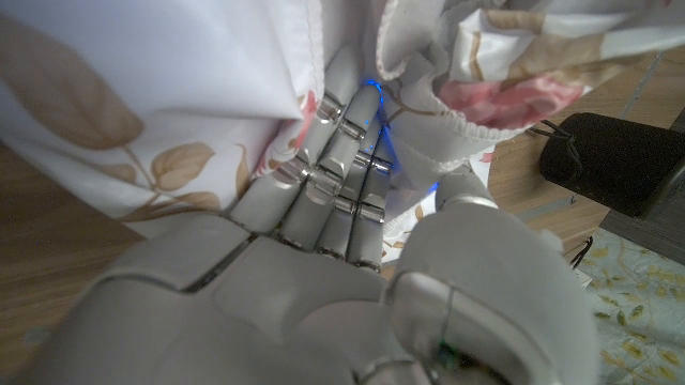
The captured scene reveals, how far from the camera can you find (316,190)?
0.326ft

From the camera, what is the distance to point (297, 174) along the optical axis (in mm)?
96

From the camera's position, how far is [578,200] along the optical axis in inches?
11.61

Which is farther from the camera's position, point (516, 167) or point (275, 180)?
point (516, 167)

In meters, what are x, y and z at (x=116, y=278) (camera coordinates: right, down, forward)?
(-0.051, 0.016, 0.053)

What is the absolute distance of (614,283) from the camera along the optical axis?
456 mm

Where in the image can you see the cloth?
(162, 75)

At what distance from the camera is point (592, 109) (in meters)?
0.229

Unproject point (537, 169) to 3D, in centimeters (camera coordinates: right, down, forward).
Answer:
(19.3, -2.9, 24.0)

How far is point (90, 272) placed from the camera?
0.435ft

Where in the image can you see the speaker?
[610, 160]

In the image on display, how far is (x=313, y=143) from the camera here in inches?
3.85

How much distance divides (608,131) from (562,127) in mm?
55

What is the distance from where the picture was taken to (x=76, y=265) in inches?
5.06

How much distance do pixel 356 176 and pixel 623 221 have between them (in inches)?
19.28

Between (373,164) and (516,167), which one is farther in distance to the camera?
(516,167)

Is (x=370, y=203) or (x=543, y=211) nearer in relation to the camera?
(x=370, y=203)

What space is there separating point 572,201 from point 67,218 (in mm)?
449
